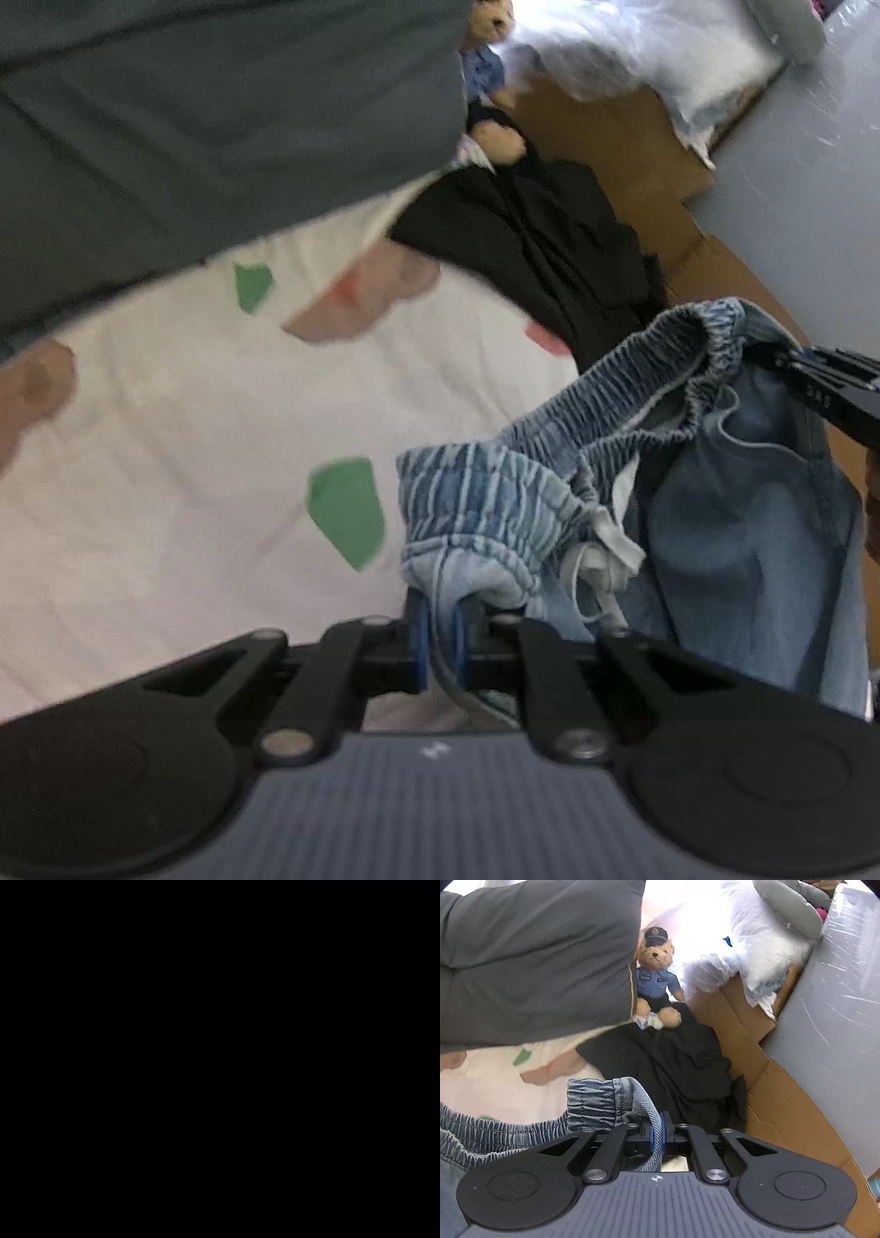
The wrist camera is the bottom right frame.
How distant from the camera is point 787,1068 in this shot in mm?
402

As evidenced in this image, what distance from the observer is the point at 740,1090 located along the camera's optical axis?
1.499 feet

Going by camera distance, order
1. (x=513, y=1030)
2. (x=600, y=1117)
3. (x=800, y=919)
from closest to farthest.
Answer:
(x=600, y=1117)
(x=800, y=919)
(x=513, y=1030)

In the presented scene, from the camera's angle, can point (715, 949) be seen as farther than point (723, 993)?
No

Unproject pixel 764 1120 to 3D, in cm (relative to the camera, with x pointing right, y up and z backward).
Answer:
(25.1, -13.2, -41.8)

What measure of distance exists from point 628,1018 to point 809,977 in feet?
1.534

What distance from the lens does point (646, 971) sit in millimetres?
537

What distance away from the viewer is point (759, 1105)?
1.431 feet

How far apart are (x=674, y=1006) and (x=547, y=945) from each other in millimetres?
405

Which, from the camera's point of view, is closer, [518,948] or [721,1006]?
[518,948]

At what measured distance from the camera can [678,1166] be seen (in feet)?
1.123

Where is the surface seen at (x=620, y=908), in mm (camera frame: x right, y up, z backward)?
(-87, 363, -372)

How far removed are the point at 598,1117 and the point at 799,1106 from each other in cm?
40.0

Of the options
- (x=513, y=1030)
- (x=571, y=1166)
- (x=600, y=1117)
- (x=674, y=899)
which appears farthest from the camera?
(x=674, y=899)

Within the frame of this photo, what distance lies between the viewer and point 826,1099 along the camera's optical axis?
312 millimetres

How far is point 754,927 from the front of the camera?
369 millimetres

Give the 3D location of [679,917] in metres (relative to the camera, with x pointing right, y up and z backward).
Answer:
(0.066, 0.435, -0.490)

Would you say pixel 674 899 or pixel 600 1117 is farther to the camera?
pixel 674 899

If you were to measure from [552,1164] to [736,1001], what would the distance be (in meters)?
0.516

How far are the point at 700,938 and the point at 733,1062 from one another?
34.5 cm

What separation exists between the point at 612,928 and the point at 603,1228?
49.6 centimetres

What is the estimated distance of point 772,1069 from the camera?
1.359 feet

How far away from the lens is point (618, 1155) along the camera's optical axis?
2.69 inches
